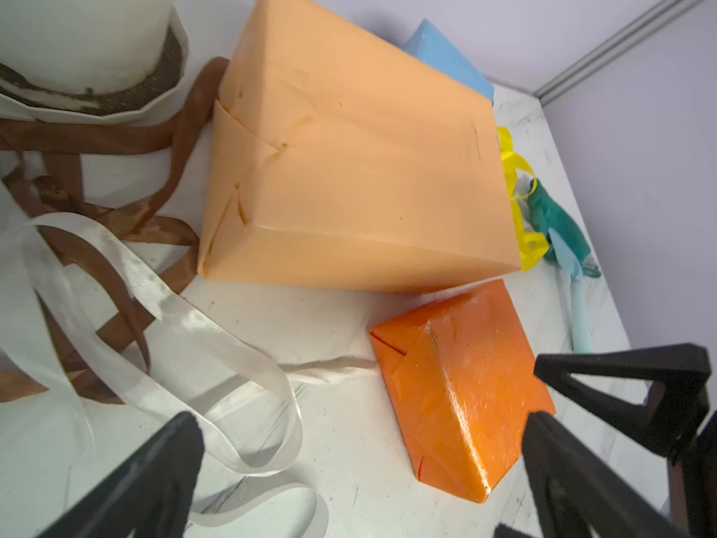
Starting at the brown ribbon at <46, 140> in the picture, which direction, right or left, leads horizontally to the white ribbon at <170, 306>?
right
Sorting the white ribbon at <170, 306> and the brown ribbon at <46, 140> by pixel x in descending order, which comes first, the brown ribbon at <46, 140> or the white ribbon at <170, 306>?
the white ribbon
